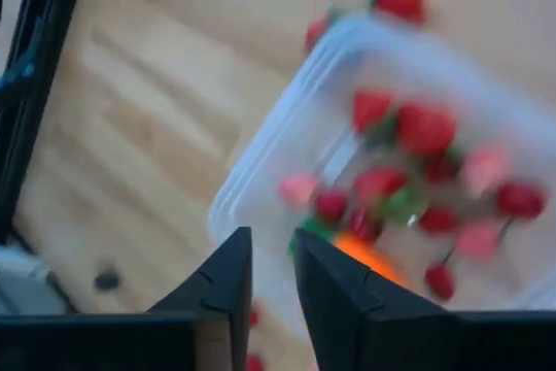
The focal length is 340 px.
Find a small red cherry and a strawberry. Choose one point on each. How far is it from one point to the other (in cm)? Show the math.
Small red cherry: pixel (521, 196), depth ≈ 19.7 cm
Strawberry: pixel (427, 124), depth ≈ 22.5 cm
Gap in the image plane ≈ 6.3 cm
Depth gap = 22.5 - 19.7 = 2.8 cm
Distance = √(gap in the image plane² + depth gap²) = √(6.3² + 2.8²) = 6.9 cm
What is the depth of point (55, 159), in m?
0.429
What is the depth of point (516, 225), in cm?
20.7
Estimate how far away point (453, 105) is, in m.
0.220
